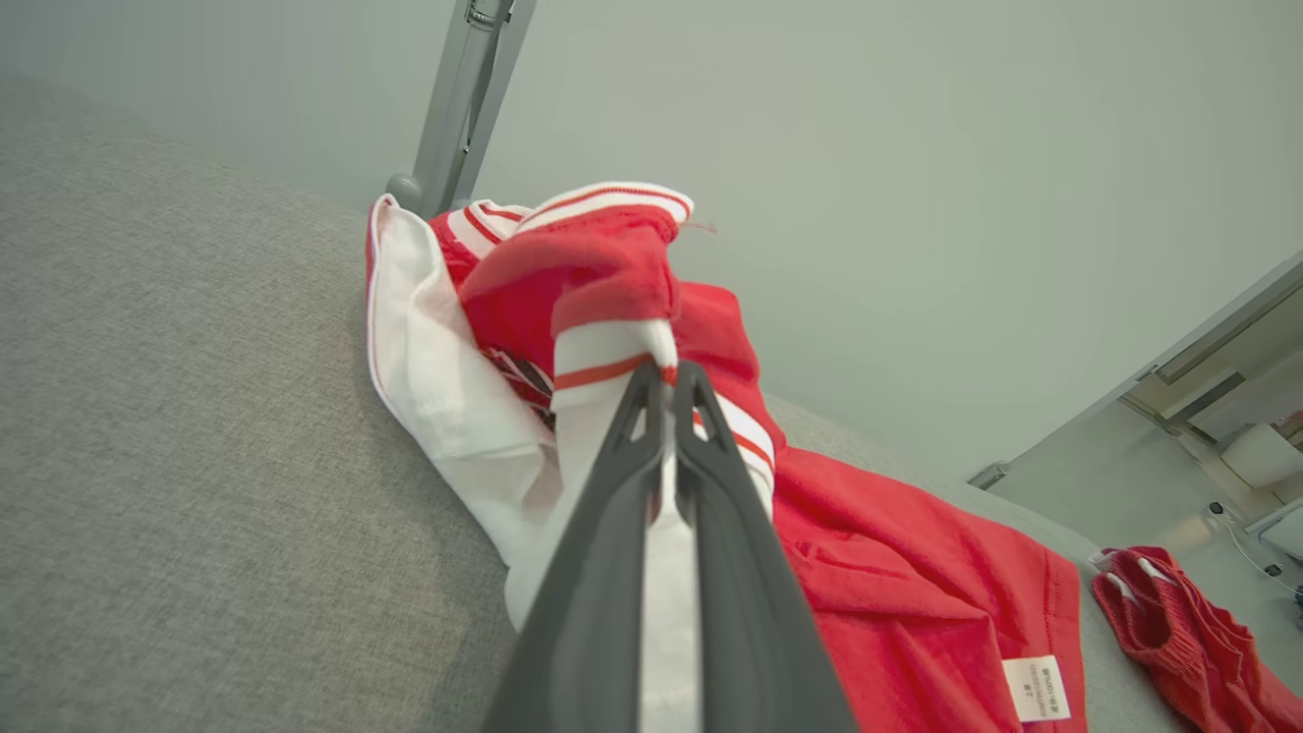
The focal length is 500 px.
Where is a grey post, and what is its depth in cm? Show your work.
Location: (462, 101)
Endpoints: (433, 91), (496, 115)
Span in pixels = √((496 - 433)² + (115 - 91)²) = 67 px
Actual span ≈ 6.3 cm
Distance from the camera = focal length × actual span / span in pixels = 500 × 6.3 / 67 = 47.0 cm
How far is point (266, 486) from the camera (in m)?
0.14
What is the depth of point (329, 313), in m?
0.21
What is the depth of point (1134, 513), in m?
1.94
